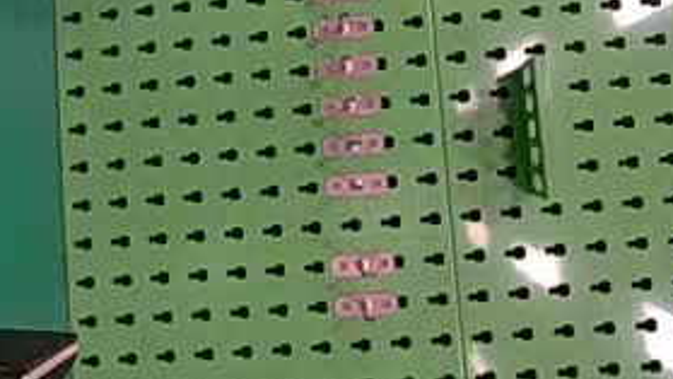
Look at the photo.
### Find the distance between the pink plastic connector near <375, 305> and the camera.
It's about 641 mm away.

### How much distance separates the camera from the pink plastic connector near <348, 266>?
I'd say 648 mm.

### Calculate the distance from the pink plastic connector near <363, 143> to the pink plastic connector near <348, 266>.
Close to 154 mm.

